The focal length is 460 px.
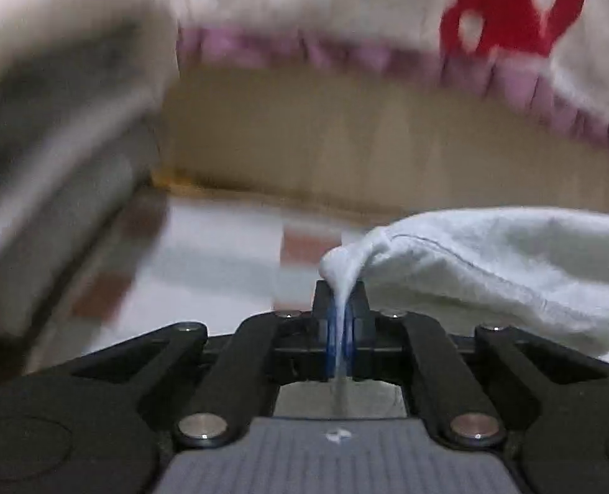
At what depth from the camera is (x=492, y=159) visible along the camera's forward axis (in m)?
0.57

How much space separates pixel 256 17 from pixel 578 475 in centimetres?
53.6

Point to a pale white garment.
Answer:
(578, 278)

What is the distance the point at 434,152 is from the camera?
22.77 inches

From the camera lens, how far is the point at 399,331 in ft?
0.35

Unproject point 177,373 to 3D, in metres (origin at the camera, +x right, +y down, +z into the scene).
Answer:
(-0.024, 0.024, 0.083)

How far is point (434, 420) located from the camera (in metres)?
0.07

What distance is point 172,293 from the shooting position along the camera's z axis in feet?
1.44

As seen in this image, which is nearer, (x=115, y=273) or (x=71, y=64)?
(x=71, y=64)

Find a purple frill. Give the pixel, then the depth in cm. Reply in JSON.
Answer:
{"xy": [468, 74], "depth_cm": 49.8}

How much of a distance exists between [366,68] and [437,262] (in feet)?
1.38

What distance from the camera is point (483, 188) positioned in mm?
595

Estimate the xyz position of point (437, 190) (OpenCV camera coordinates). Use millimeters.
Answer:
(179, -74, 604)

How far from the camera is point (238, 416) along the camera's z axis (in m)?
0.07

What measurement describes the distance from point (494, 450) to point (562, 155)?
612 mm

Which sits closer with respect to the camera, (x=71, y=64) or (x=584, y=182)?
(x=71, y=64)

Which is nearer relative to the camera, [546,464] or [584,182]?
[546,464]

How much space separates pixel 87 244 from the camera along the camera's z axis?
369 millimetres

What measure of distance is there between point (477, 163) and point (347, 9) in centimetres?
26.3
